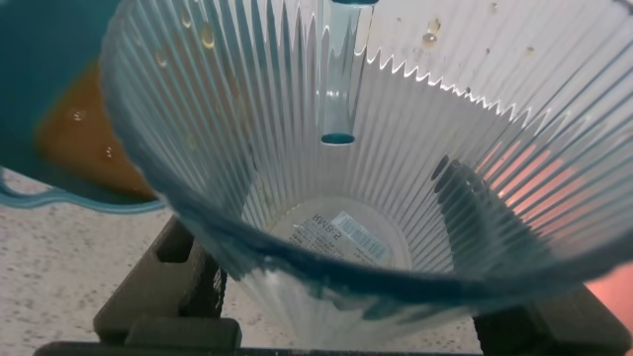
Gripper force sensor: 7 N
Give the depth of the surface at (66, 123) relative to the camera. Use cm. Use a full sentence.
Seen from the camera, the surface at (66, 123) lies at a depth of 28.4 centimetres.

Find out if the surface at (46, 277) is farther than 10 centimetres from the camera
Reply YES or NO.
YES.

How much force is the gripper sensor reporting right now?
The gripper force sensor reads 7 N.

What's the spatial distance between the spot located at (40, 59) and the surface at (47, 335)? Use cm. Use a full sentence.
Taking depth into account, the spot located at (40, 59) and the surface at (47, 335) are 21.9 centimetres apart.

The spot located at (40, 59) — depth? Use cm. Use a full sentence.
In camera coordinates, the spot located at (40, 59) has a depth of 26.4 centimetres.

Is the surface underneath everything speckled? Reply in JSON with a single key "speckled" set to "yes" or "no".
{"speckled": "yes"}

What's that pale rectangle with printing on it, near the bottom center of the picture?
A printed label

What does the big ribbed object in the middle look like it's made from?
Clear plastic

